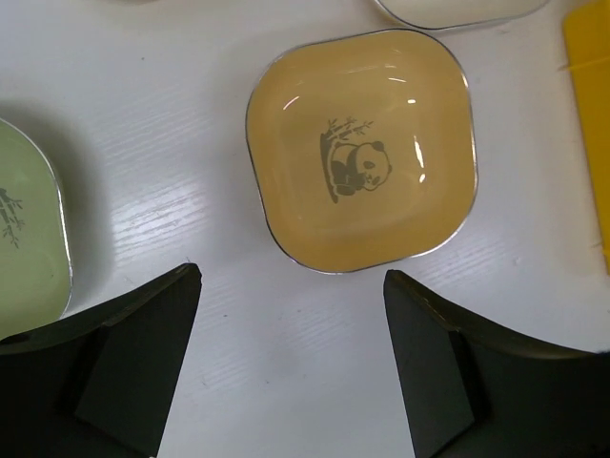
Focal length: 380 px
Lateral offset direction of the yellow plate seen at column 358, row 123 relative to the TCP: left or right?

right

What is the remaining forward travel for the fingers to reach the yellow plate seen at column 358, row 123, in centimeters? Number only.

14.4

